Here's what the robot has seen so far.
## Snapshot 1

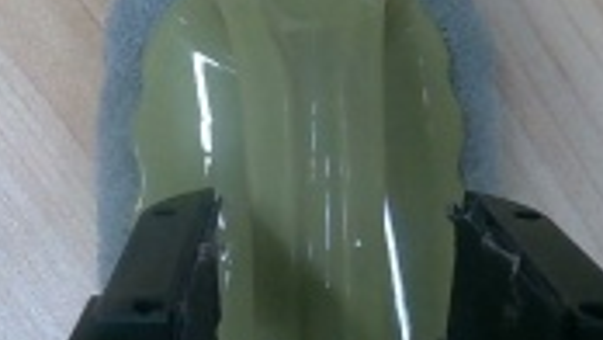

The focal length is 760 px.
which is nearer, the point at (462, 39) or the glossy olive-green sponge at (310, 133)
The glossy olive-green sponge at (310, 133).
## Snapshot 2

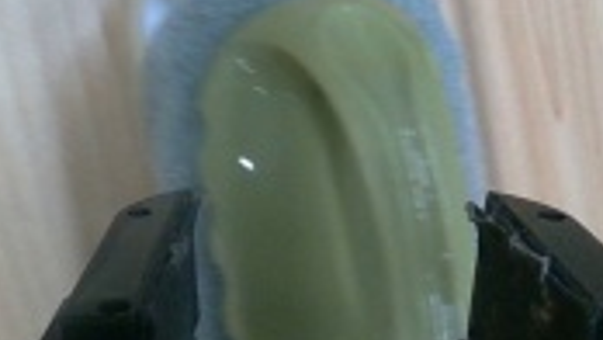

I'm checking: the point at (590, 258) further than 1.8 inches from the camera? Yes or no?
Yes.
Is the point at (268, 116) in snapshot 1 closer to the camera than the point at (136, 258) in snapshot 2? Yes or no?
No.
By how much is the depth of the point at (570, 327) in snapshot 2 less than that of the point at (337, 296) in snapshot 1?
1.4 inches.
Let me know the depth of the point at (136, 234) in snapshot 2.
3.6 inches.
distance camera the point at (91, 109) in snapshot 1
6.6 inches.
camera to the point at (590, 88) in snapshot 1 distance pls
6.9 inches.
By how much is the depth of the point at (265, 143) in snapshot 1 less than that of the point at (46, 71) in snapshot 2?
3.0 inches.
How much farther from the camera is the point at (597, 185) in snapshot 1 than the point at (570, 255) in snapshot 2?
3.4 inches.
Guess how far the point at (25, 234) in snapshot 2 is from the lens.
7.0 inches.
